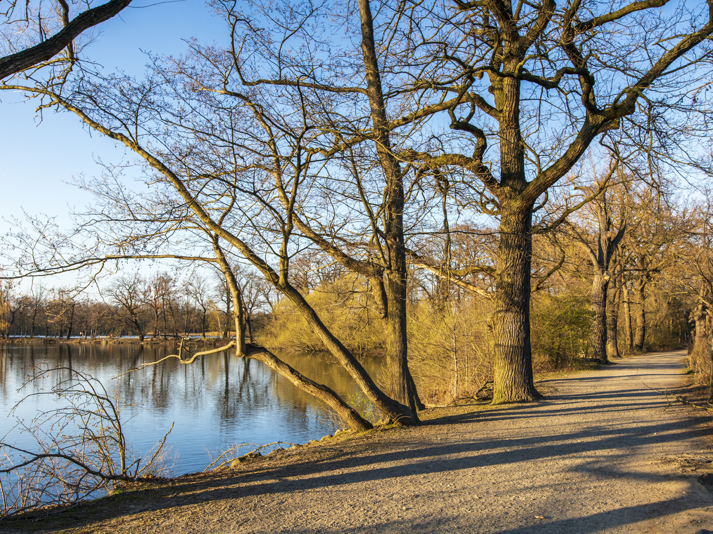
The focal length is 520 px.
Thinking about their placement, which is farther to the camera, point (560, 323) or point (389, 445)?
point (560, 323)

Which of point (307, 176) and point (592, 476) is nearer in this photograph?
point (592, 476)

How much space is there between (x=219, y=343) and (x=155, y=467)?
2.78m

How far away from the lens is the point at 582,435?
23.2 ft

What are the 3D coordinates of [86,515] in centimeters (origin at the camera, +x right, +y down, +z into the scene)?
(-234, 217, 465)

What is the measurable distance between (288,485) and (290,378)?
2588 millimetres

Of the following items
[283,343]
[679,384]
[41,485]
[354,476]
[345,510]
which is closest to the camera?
[345,510]

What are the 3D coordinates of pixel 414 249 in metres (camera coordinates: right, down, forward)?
(1.06, -0.32, 9.38)

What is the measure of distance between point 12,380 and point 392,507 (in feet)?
69.2

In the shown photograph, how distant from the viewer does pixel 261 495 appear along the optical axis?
5056 millimetres

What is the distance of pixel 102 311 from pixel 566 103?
8.40m

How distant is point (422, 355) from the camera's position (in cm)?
1608

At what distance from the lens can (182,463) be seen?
34.8ft

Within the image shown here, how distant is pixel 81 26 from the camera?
5150 mm

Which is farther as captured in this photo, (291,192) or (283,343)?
(283,343)

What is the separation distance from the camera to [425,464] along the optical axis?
5914 millimetres

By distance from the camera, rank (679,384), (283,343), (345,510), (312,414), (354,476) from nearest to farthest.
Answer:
(345,510) < (354,476) < (679,384) < (312,414) < (283,343)

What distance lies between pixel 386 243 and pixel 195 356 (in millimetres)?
3481

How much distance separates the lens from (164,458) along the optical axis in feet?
28.9

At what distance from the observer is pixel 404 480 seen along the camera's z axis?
5332 mm

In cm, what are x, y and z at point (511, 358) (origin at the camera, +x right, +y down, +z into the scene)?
(293, 173, 962)

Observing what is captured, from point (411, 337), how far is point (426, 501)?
41.6 feet

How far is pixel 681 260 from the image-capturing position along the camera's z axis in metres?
19.4
